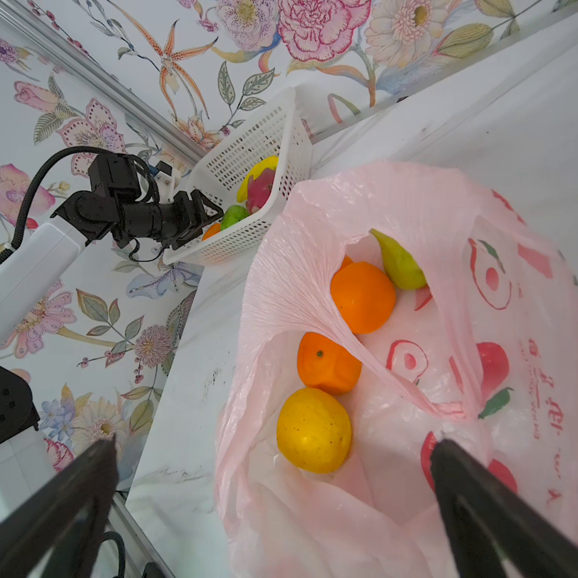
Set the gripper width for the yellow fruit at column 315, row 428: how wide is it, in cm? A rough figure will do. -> Roughly 8 centimeters
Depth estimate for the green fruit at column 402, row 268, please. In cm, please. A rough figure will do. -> Roughly 34 centimeters
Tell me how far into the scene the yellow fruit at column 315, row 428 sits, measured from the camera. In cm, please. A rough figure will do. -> Roughly 33 centimeters
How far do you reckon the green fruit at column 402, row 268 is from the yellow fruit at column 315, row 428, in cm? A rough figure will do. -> Roughly 18 centimeters
